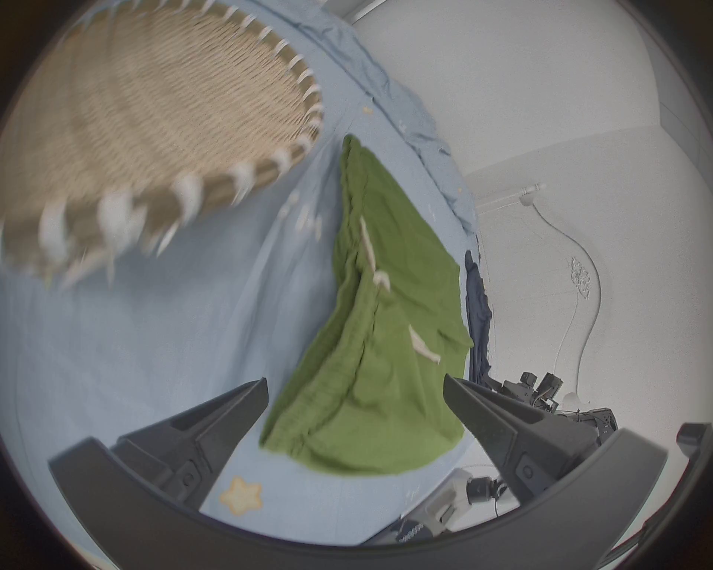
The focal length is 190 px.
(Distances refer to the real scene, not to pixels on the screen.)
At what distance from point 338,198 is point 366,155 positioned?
9.0 centimetres

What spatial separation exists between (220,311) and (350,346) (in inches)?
3.60

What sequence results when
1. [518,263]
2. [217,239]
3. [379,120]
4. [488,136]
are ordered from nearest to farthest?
[217,239], [379,120], [518,263], [488,136]

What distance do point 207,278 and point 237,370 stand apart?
0.213 feet

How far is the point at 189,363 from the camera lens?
8.9cm

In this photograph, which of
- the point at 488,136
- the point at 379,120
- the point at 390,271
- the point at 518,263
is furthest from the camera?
the point at 488,136

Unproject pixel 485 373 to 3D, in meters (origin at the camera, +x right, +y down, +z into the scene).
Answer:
(0.491, 0.335, 0.609)

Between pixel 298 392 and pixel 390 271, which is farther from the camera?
pixel 390 271

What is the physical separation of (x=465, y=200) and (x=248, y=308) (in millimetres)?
910

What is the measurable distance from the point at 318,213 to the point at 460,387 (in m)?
0.186

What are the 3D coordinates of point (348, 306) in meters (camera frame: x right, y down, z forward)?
(-0.006, 0.017, 0.152)

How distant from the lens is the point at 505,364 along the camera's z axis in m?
0.761

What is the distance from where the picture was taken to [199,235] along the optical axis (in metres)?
0.104

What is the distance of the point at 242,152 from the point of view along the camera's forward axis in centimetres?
11.7

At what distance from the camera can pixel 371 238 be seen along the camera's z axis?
20.4 cm

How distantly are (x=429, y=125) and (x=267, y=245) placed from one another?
799mm

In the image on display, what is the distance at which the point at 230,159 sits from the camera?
0.112m

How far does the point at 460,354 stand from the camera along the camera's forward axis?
0.433 m

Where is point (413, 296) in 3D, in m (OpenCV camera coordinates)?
(0.074, 0.014, 0.242)

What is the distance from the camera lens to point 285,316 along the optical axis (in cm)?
14.6

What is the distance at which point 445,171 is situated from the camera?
2.003 ft

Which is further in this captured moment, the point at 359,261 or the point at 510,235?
the point at 510,235

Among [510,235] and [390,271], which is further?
[510,235]
